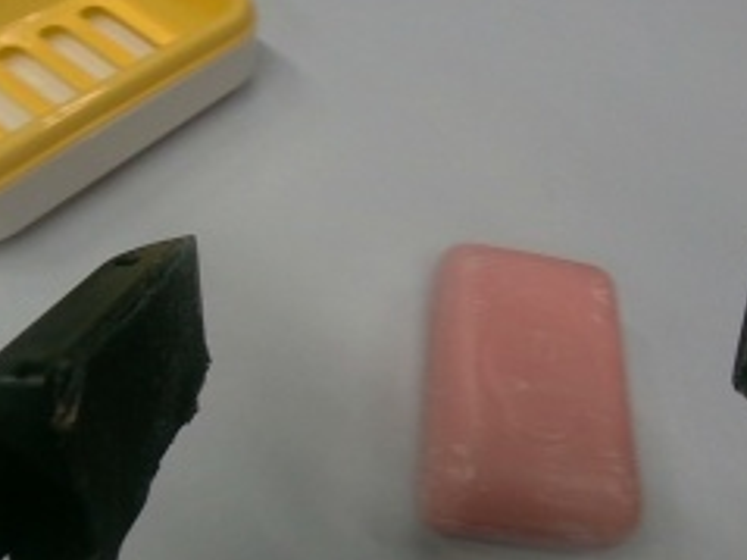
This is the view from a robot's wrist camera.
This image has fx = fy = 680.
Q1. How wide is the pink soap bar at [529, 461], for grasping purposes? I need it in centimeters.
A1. about 5.3 cm

